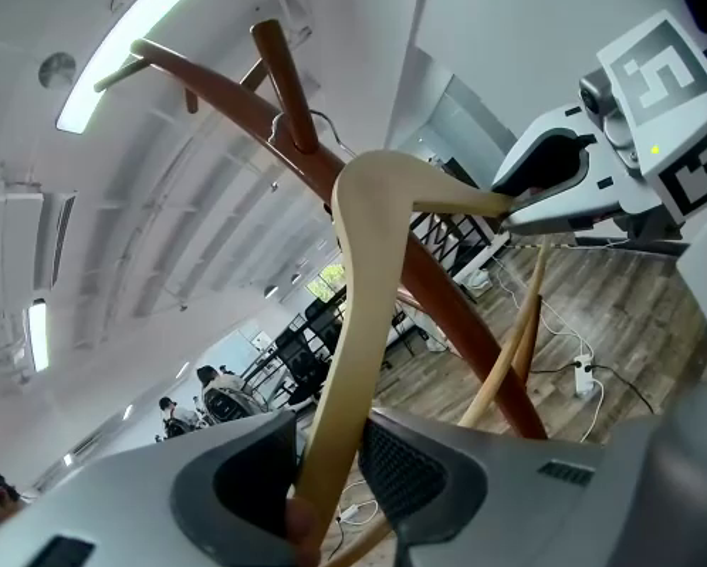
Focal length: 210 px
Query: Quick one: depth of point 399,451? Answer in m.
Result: Roughly 0.07 m.
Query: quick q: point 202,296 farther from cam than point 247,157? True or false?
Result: True.
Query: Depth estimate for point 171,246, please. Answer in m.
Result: Roughly 2.78 m from the viewpoint.
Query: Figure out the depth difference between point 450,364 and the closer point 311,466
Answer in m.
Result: I'd say 1.66 m.
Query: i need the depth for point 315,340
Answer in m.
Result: Roughly 2.70 m from the viewpoint.
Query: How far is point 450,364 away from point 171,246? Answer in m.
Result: Around 4.18 m.
